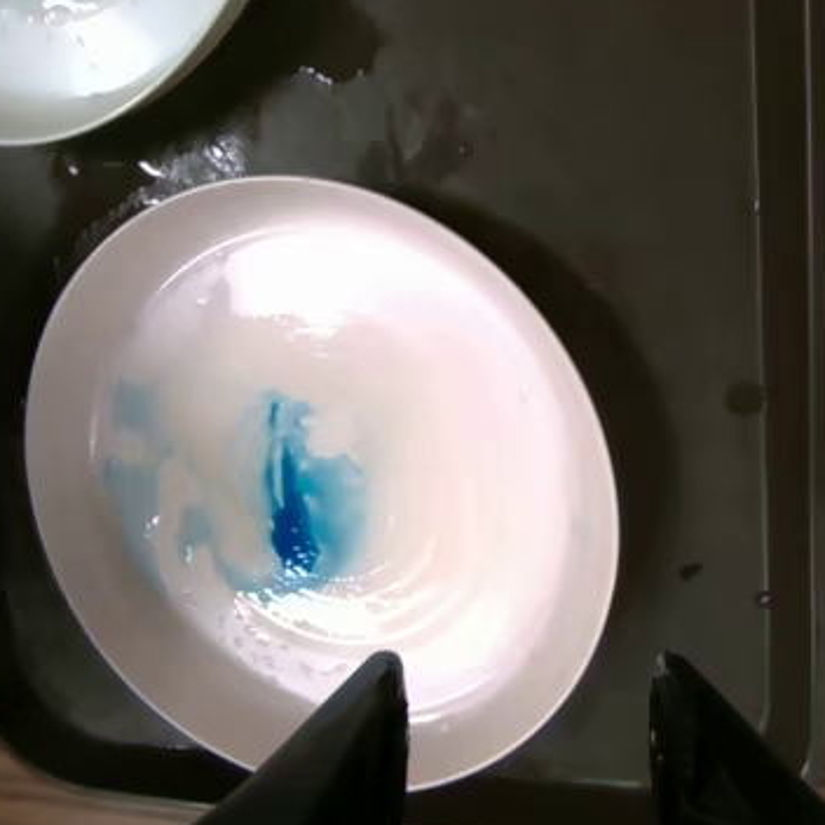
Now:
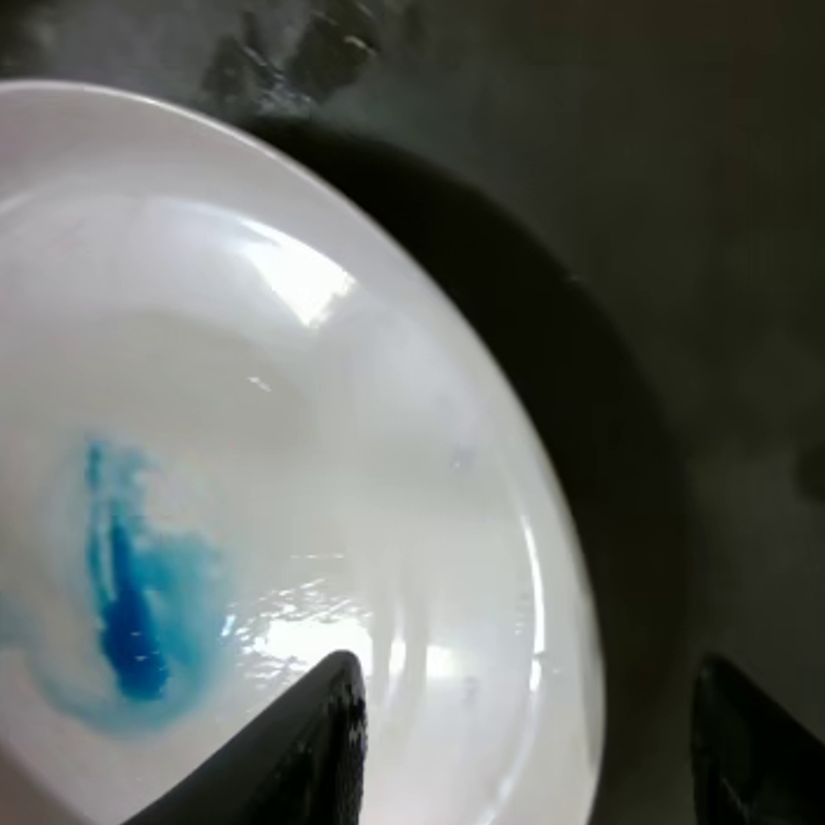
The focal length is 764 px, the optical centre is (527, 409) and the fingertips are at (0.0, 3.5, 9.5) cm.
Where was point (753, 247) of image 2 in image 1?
[695, 267]
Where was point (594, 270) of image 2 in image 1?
[603, 281]
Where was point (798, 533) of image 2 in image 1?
[729, 433]
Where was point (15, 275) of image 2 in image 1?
[221, 290]
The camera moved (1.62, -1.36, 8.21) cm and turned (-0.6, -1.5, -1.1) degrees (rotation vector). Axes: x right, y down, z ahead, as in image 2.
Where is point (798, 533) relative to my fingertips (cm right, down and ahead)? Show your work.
Same point in image 1: (729, 433)
Lens distortion: small
With the camera's turn undone = (729, 433) rotated by (0.6, 1.5, 1.1) degrees = (750, 429)
Disparity in y = 429 - 533 = -104 px
Pixels from centre = 429 - 409 = 20 px
Depth = (focal length * move down - pixels from centre * move ahead) / disparity = (764 * (-1.36) - 20 * 8.21) / (-104) = (-1039.04 - 164.2) / (-104) = -1203.24 / (-104) = 11.6 cm
Right of the camera = (x - centre x) * depth / focal length = (798 - 527) * 11.6 / 764 = 4.1 cm
Down from the camera = (y - centre y) * depth / focal length = (533 - 409) * 11.6 / 764 = 1.9 cm
Offset = (right, down, depth) - fingertips = (4.1, 1.9, 11.6) - (0.0, 3.5, 9.5) = (4.1, -1.6, 2.1) cm
Between the fingers? no
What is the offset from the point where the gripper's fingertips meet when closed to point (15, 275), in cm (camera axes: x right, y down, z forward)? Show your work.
Same point in image 1: (221, 290)
Lens distortion: small
With the camera's turn undone = (221, 290) rotated by (0.6, 1.5, 1.1) degrees = (246, 277)
Disparity in x = 246 - 15 = 231 px
Pixels from centre = 246 - 527 = -281 px
Depth = (focal length * move right - pixels from centre * move ahead) / disparity = (764 * 1.62 - (-281) * 8.21) / 231 = (1237.68 - (-2307.01)) / 231 = 3544.69 / 231 = 15.3 cm
Right of the camera ≈ -10.4 cm
Down from the camera ≈ -2.7 cm
Offset = (right, down, depth) - fingertips = (-10.4, -2.7, 15.3) - (0.0, 3.5, 9.5) = (-10.4, -6.2, 5.8) cm
Between the fingers? no
